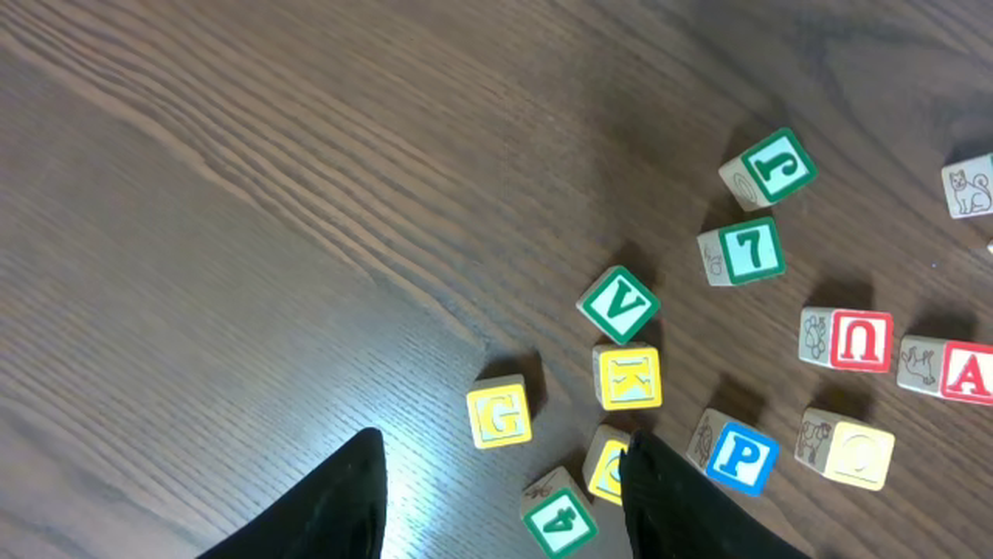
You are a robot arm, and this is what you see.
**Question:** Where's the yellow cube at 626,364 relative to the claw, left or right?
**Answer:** right

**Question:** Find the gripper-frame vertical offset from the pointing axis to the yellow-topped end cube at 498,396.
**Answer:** down 9.6 centimetres

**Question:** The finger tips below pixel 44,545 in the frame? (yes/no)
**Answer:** no

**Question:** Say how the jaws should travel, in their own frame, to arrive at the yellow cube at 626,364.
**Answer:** right 6.5 centimetres, down 8.0 centimetres, forward 14.2 centimetres

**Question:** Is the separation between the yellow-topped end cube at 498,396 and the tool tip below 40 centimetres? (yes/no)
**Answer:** yes

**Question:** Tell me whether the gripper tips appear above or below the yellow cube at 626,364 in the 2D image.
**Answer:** below

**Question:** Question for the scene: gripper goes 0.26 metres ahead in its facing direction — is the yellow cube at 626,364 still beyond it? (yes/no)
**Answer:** no

